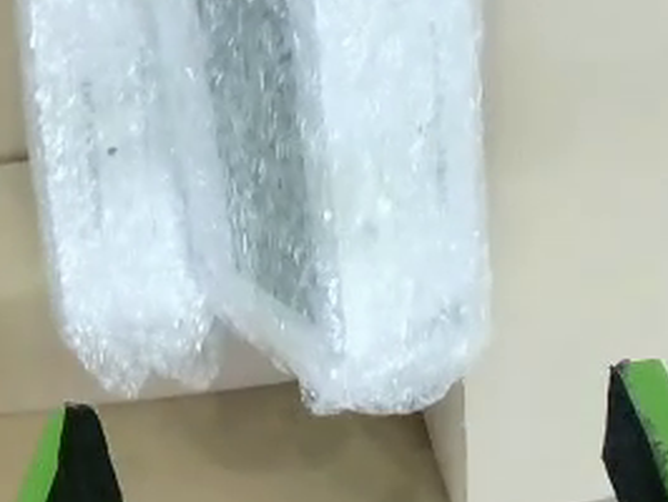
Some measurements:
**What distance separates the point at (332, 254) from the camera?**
Approx. 220 mm

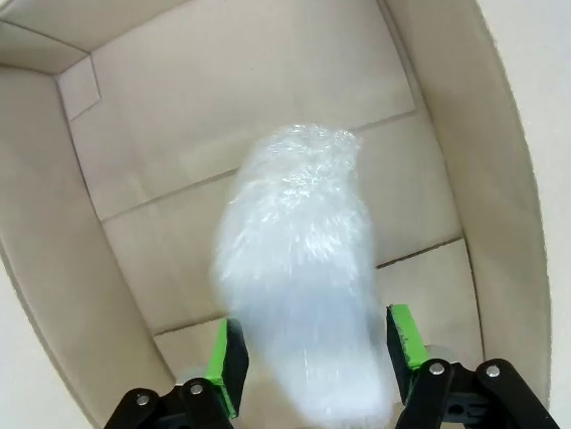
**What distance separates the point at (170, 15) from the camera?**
Approx. 219 mm

